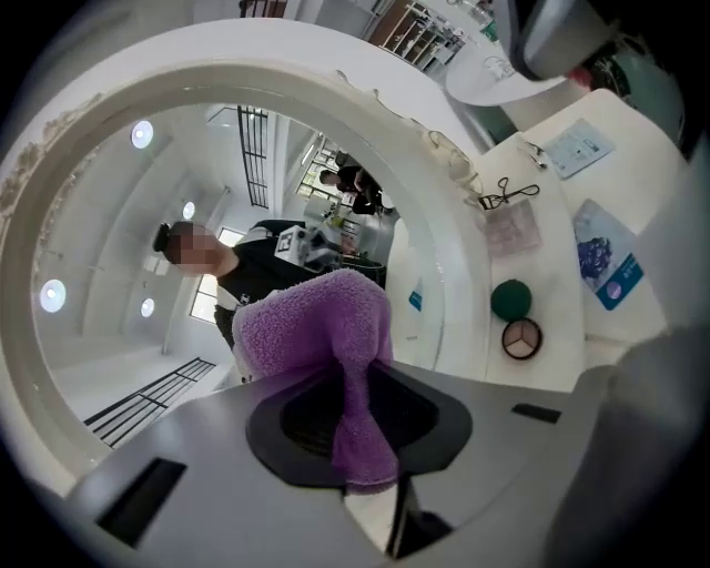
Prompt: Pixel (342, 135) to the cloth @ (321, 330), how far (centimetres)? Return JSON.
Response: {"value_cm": 22.8}

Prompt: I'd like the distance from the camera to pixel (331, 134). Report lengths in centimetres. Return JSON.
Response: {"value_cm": 17.7}

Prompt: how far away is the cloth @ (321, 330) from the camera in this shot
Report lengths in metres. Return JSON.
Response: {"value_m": 0.100}

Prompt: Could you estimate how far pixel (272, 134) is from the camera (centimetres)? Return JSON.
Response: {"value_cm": 270.0}

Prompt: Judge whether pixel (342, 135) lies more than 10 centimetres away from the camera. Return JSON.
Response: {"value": true}

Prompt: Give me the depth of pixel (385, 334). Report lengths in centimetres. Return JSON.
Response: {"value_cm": 10.8}

